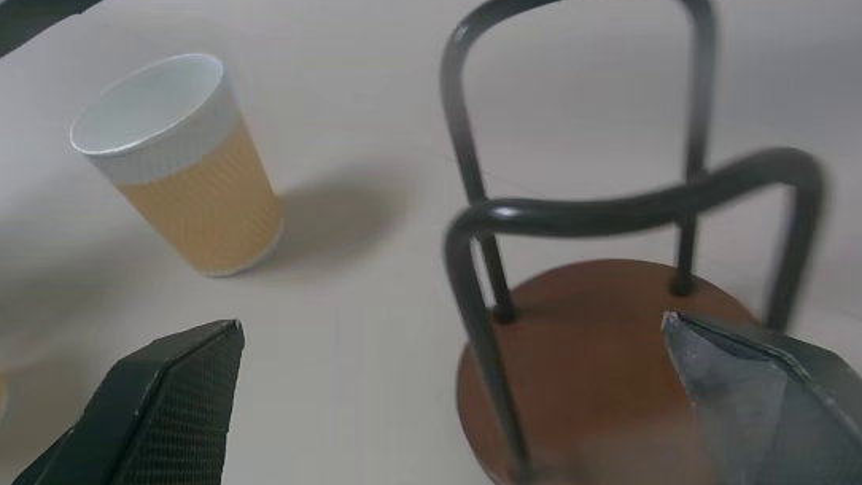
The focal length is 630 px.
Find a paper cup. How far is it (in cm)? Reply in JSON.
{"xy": [163, 134], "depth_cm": 25.8}
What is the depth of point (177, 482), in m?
0.073
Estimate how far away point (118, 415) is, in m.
0.067
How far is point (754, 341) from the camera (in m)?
0.081
